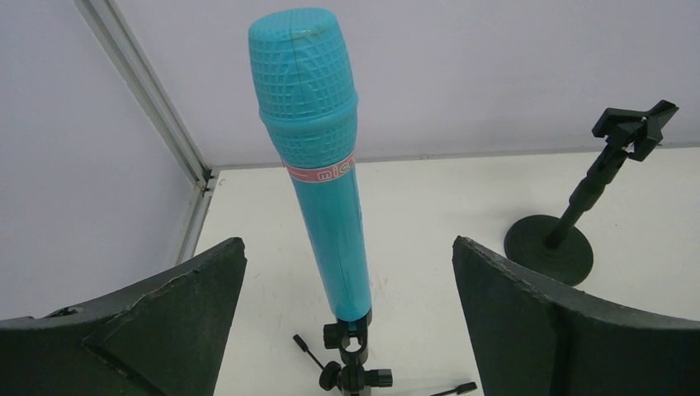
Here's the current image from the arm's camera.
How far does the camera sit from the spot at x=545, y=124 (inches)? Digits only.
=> 23.4
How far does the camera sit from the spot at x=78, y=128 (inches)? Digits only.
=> 15.9
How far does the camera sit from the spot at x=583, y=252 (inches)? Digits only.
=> 18.5
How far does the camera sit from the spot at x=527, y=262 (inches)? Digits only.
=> 18.5
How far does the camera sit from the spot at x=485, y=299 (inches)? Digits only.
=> 4.5
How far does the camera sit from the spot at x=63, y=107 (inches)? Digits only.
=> 15.1
